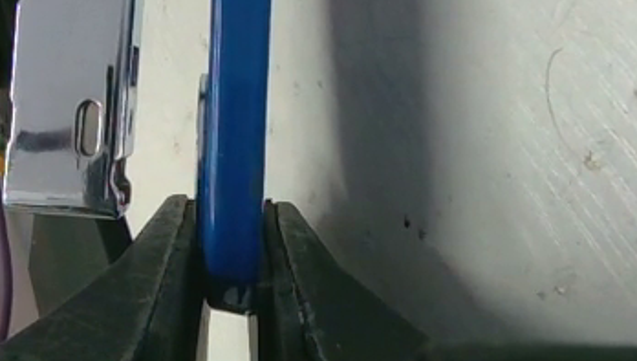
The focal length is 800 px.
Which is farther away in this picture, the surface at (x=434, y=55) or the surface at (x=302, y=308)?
The surface at (x=434, y=55).

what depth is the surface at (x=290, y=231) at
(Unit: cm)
~12.0 centimetres.

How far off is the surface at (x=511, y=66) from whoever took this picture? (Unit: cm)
~10.4 centimetres.

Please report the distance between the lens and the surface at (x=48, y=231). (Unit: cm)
~37.1 centimetres.

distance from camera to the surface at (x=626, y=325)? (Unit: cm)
~9.5 centimetres.

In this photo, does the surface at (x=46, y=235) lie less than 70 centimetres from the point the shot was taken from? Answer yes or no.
Yes.

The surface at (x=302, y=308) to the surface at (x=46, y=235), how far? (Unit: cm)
~30.8 centimetres.

